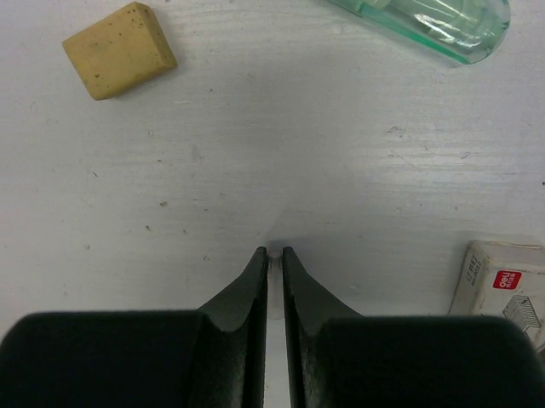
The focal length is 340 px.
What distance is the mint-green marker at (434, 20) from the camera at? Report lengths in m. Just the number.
0.104
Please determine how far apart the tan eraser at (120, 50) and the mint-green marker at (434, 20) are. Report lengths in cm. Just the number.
10.5
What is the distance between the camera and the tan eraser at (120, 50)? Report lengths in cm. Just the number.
11.5
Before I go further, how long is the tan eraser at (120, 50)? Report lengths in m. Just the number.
0.034
